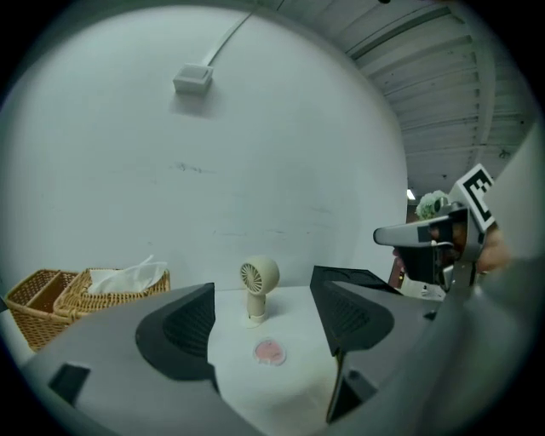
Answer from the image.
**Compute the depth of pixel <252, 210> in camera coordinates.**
347 mm

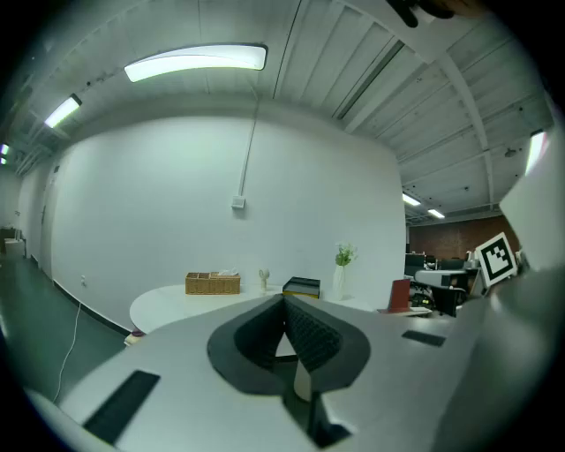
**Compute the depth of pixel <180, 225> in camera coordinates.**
872 mm

